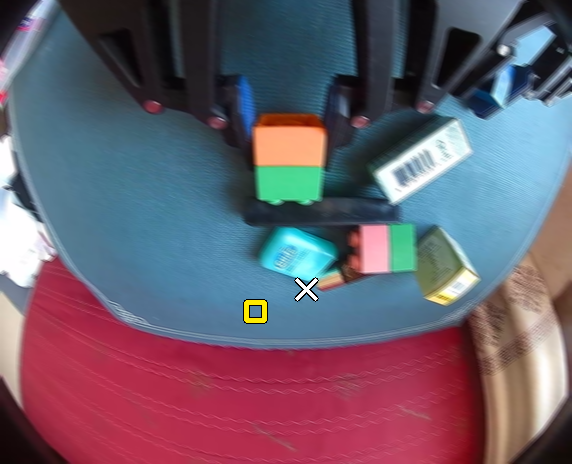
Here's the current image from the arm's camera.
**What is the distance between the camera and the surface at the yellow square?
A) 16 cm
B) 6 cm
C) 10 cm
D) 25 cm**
D) 25 cm

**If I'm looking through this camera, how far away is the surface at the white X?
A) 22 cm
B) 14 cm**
A) 22 cm

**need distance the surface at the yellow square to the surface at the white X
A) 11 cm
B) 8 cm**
B) 8 cm

